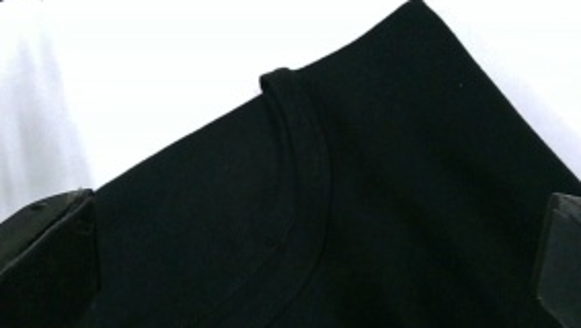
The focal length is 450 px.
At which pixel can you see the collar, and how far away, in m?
(302, 179), 0.222 m

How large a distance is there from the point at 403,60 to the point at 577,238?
6.94 inches

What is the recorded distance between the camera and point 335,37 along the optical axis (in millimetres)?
261

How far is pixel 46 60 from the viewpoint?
29.4cm

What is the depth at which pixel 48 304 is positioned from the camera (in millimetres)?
68

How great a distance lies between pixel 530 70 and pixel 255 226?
0.160 meters

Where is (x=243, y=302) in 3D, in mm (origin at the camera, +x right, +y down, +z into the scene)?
(-21, 63, 200)

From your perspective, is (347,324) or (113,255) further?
(113,255)

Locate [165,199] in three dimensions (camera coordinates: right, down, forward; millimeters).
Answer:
(-66, 19, 230)

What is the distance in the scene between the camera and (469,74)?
0.227m

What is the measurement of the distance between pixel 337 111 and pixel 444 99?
0.053m

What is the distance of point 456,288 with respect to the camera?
18.9 centimetres

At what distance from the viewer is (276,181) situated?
0.224 m

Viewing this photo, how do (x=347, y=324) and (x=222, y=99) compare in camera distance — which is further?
(x=222, y=99)

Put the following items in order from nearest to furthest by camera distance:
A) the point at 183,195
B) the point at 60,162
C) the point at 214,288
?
the point at 214,288 → the point at 183,195 → the point at 60,162

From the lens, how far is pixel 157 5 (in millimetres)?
300

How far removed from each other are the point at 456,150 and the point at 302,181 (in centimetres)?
7.5

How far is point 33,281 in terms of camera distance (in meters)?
0.065
